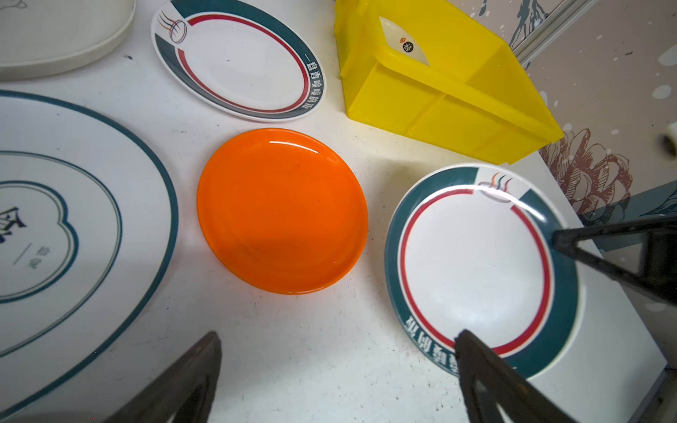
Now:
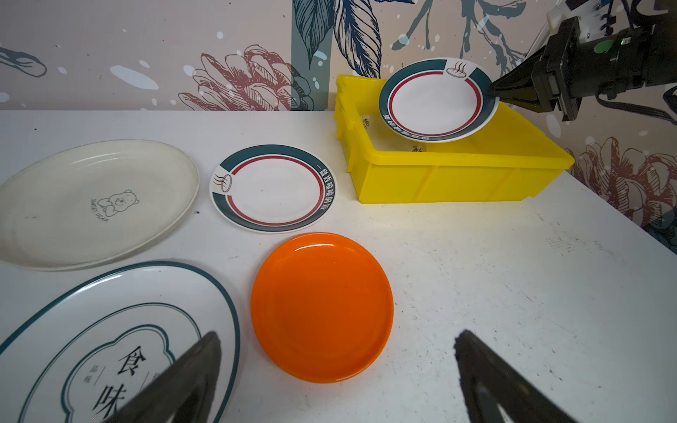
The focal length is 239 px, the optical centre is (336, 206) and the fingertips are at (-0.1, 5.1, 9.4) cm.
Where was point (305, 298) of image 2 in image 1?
[269, 201]
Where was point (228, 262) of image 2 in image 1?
[171, 134]
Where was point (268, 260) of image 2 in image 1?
[227, 144]
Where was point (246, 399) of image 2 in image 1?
[180, 296]
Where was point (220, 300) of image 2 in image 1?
[156, 178]
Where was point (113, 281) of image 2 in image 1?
out of view
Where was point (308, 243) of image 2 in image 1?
[283, 139]
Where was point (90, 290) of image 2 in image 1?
out of view
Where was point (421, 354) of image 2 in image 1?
[384, 283]
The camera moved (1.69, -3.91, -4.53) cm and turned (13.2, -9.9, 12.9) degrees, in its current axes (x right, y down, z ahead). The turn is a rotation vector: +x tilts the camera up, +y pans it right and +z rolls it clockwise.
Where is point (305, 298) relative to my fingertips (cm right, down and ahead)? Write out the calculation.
Same point in image 1: (269, 201)
Lens distortion: small, but non-square pixels can throw off triangulation
Estimated depth ≈ 26.5 cm
Right of the camera ≈ -3.4 cm
Down from the camera ≈ 9.6 cm
From the fingertips = (right, down, depth) - fingertips = (-3.4, 9.6, 26.5) - (-0.1, 5.1, 9.4) = (-3.3, 4.5, 17.1) cm
Between the fingers? no
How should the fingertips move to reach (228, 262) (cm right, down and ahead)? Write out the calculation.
Same point in image 1: (171, 134)
Lens distortion: small, but non-square pixels can throw off triangulation
Estimated depth ≈ 28.3 cm
Right of the camera ≈ -12.8 cm
Down from the camera ≈ 6.2 cm
From the fingertips = (right, down, depth) - fingertips = (-12.8, 6.2, 28.3) - (-0.1, 5.1, 9.4) = (-12.7, 1.1, 18.9) cm
Between the fingers? no
